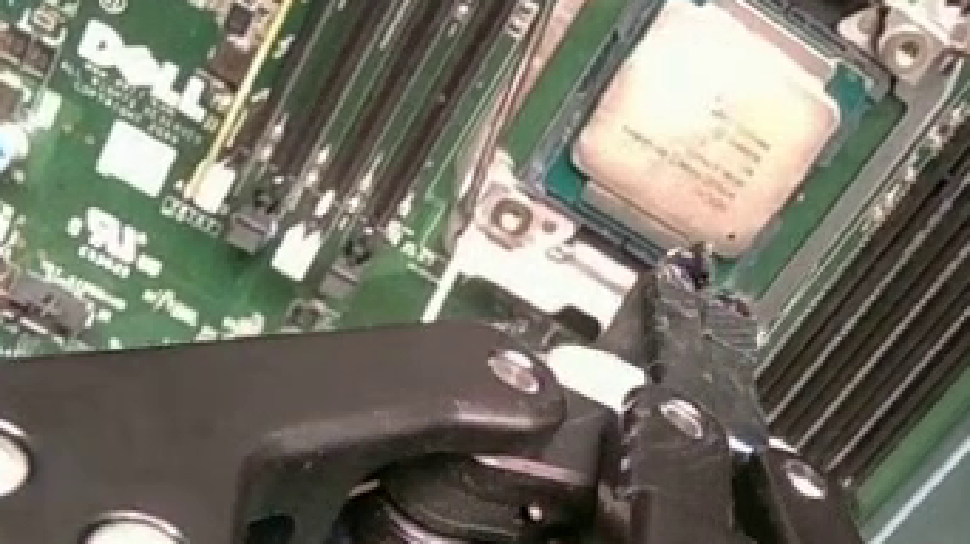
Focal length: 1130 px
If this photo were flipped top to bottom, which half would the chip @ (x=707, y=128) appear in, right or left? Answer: Right
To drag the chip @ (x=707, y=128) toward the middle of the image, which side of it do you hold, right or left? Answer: Left
